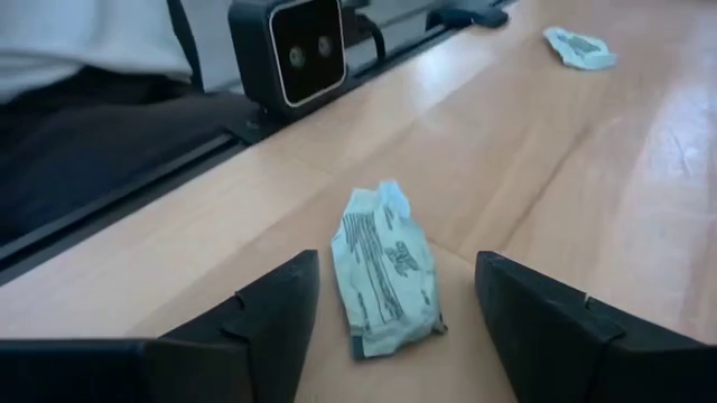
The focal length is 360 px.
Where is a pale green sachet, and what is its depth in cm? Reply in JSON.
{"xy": [383, 272], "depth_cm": 10.7}
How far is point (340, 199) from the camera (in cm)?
13.6
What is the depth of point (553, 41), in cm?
24.5
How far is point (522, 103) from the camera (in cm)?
18.9
